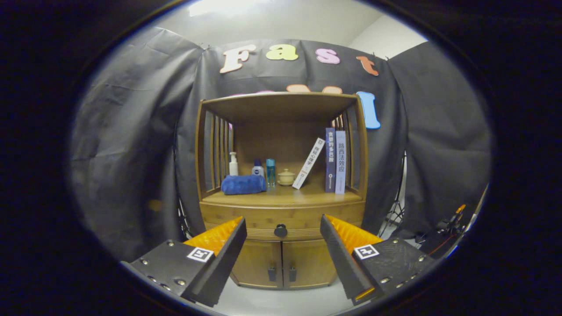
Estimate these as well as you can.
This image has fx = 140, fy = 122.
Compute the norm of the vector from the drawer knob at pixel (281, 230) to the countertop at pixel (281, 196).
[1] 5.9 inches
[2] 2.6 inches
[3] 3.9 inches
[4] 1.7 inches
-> 1
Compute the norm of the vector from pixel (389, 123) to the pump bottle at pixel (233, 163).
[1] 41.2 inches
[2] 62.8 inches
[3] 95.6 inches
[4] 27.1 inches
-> 1
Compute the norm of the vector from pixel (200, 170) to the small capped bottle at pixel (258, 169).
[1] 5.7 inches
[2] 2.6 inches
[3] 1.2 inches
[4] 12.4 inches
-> 4
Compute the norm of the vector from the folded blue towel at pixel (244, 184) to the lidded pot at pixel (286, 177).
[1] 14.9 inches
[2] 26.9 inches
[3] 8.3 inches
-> 3
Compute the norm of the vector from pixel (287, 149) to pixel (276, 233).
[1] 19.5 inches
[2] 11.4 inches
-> 1
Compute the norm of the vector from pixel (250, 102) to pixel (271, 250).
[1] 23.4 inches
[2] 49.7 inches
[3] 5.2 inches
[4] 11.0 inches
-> 1
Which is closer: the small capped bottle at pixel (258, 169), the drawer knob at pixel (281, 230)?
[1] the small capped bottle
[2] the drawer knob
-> 2
